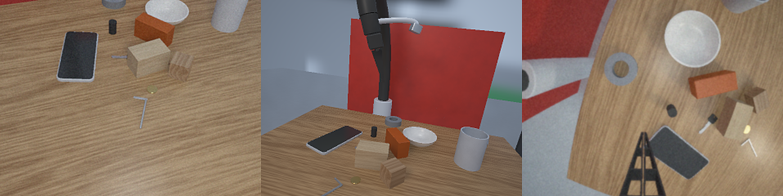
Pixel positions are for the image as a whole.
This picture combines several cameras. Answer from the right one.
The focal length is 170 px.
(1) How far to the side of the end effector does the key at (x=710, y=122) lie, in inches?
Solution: 5.5 inches to the right, approximately.
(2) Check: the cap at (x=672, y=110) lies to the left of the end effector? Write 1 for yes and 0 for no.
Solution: 0
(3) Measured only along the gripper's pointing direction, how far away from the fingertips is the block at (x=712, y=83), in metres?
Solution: 0.118 metres ahead.
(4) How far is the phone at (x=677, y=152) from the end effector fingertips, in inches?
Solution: Distance is 8.1 inches.
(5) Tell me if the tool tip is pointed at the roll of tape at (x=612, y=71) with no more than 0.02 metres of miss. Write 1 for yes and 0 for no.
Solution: 0
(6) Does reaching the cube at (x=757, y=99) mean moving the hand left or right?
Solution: Easy: right.
